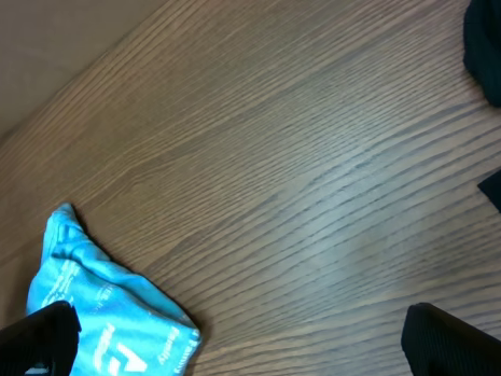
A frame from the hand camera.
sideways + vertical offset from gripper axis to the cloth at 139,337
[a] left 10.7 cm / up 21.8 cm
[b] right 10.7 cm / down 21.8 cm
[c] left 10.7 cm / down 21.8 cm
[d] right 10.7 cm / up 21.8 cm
[c]
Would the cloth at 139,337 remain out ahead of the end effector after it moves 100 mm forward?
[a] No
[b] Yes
[b]
